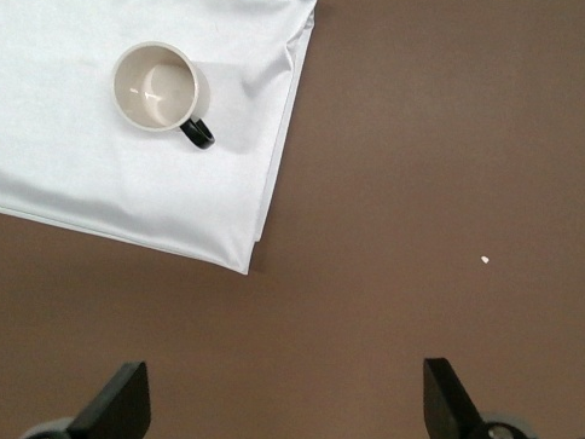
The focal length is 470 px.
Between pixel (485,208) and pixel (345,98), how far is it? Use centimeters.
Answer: about 22.9 centimeters
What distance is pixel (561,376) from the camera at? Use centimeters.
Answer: about 61.9 centimeters
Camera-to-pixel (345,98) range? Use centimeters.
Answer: about 57.5 centimeters
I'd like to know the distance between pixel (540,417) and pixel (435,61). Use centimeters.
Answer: about 49.9 centimeters
